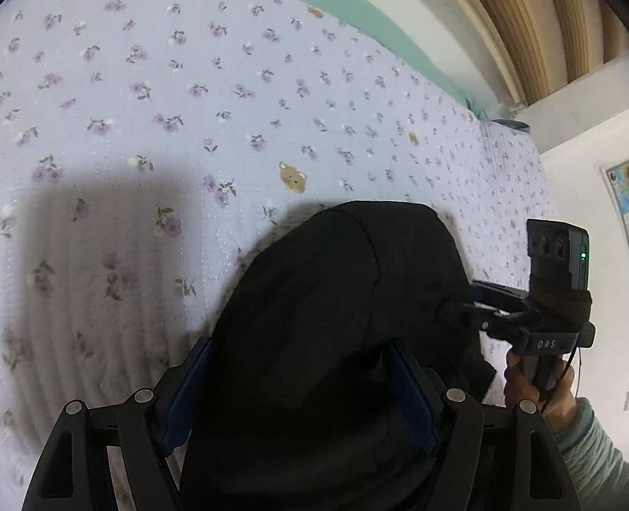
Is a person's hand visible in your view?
Yes, a hand is visible on the right side.
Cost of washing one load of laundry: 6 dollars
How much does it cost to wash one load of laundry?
Washing one load of laundry costs 6 dollars.
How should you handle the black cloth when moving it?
Pinch a fold of it firmly and lift it slowly so it doesn't drag or slip out.
Determine whether the spot at pixel [102, 345] is located at a distance greater than 0.041 metres from the camera.
Yes.
Please tell me whether the spot at pixel [297, 152] or the spot at pixel [162, 245] is farther from the camera. Answer in a sentence.
Measured from the camera, the farther of the spot at pixel [297, 152] and the spot at pixel [162, 245] is the spot at pixel [297, 152].
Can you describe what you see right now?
My gripper is around a piece of black fabric over a floral bedspread, while a hand on the right holds another black gripper device.
Give an estimate of the distance between the floral bedspread at [178, 102] and the spot at pixel [226, 367]. Answer in a sentence.
The real-world distance between the floral bedspread at [178, 102] and the spot at pixel [226, 367] is approximately 0.137 metres.
